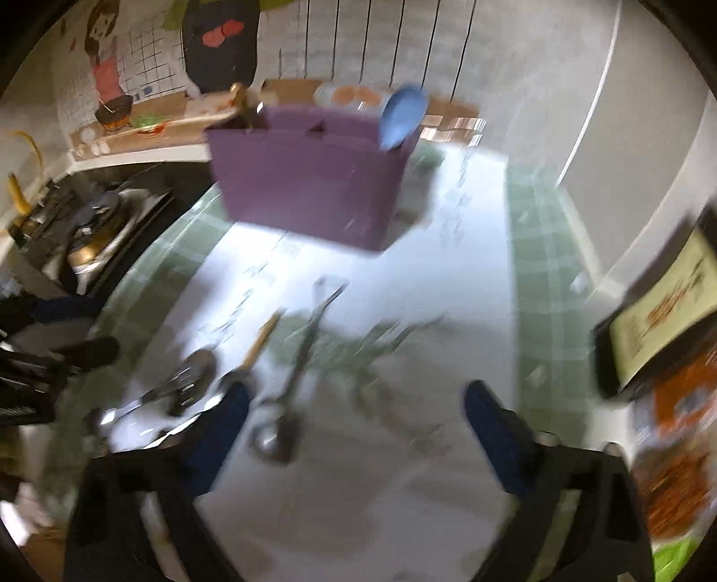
How far away does the point at (315, 205) sit from the point where this was shot?
Answer: Approximately 22.3 cm.
How far away does the point at (420, 485) sit from the point where this was shot?
Answer: Approximately 14.9 cm.
How far away does the point at (419, 87) sit from the point where this was shot?
Answer: Approximately 26.7 cm.
How far away does the point at (170, 414) sit from the point where this was shot?
Answer: Approximately 15.7 cm.
How far away does the point at (189, 359) sit from the point where this was shot?
Answer: Approximately 18.3 cm.
